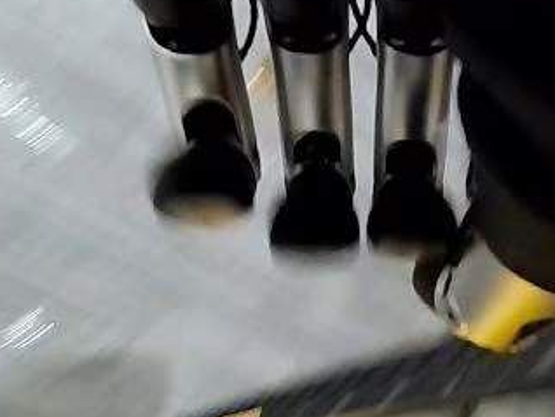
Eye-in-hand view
The spot at pixel 121,363 lies at roughly 622mm from the camera.
Between the spot at pixel 524,321 and the spot at pixel 342,131, the lens is nearest to the spot at pixel 524,321.
The camera sees the spot at pixel 234,246 at a depth of 775mm.
The distance from the camera to the spot at pixel 246,164 is 126mm.
The extra depth of the spot at pixel 119,384 over the spot at pixel 480,267 is 526mm.
The distance separating the spot at pixel 121,363 and the spot at pixel 524,321 is roughly 599mm.
